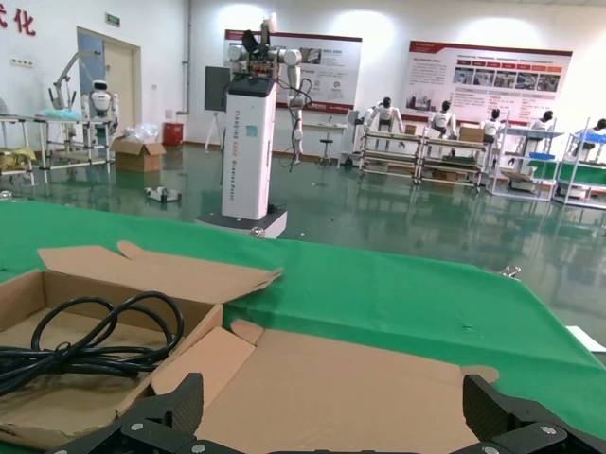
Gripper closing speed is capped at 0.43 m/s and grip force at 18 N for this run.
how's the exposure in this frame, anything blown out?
It's brightly lit, with washed-out patches on the back wall above the posters.
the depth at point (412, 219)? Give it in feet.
13.0 feet.
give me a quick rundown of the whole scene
An open cardboard box holding a coiled black cable sits on a green-covered table, with dark gripper parts at the bottom edge. Behind it is a large room with a shiny green floor, a tall white robot, and more robots near shelving racks. Red and white posters hang on the back wall.
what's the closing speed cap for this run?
0.43 m/s
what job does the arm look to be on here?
Possibly packing or unpacking a cable
